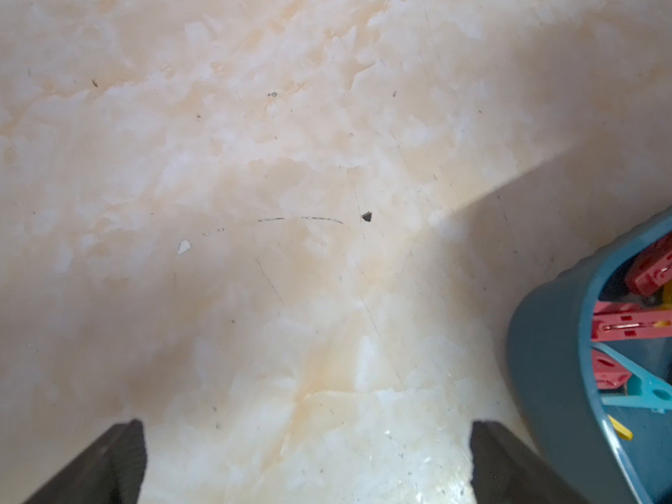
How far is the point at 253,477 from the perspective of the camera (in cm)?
17.3

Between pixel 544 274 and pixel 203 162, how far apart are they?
0.20 meters

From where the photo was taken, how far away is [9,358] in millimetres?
156

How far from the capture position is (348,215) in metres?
0.21

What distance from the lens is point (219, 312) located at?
18.2 cm

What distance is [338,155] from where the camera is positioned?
0.704ft

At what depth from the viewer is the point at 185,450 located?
168 mm

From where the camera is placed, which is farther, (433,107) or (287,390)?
(433,107)

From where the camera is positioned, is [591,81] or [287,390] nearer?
[287,390]

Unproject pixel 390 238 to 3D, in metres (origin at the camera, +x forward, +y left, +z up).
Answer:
(0.213, -0.029, 0.008)

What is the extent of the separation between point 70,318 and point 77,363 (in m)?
0.02

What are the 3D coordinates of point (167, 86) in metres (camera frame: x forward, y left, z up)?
(0.197, 0.095, 0.087)

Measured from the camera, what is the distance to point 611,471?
0.15m

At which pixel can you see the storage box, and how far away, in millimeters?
(540, 351), 181 millimeters

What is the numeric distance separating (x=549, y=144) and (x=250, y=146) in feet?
0.63

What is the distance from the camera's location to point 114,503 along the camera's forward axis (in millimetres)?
83

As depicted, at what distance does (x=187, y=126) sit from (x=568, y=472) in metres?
0.24

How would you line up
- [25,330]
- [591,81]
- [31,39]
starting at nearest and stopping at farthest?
[25,330] < [31,39] < [591,81]
